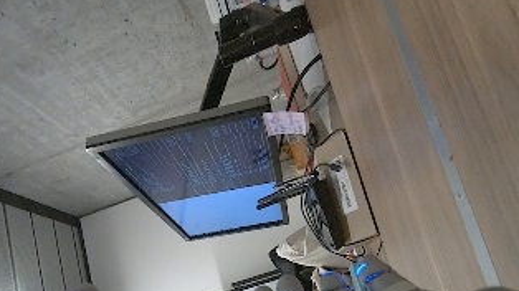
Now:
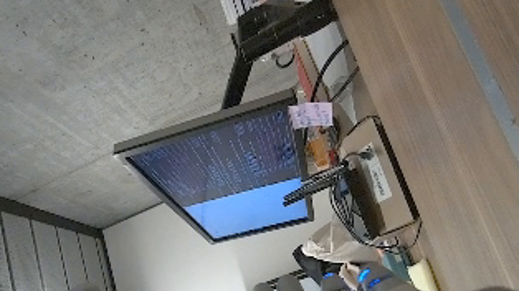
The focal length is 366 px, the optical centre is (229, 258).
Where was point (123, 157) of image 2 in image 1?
[95, 152]
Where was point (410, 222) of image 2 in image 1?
[373, 235]
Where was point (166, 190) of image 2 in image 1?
[141, 187]
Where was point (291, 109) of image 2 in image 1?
[266, 116]
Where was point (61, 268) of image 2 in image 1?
[35, 257]
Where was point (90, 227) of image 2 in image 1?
[67, 215]
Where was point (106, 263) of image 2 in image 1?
[82, 253]
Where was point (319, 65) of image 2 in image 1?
[298, 72]
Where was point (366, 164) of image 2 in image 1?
[335, 175]
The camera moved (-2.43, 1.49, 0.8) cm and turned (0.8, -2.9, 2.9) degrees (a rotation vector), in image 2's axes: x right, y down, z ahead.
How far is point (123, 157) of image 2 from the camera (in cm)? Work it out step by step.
Match in image 1: (95, 152)
Lens distortion: small, but non-square pixels can throw off triangulation
Depth by eye: about 73.8 cm
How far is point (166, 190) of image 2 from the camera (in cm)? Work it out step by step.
Match in image 1: (141, 187)
Lens distortion: small, but non-square pixels can throw off triangulation
Depth by eye: about 87.3 cm
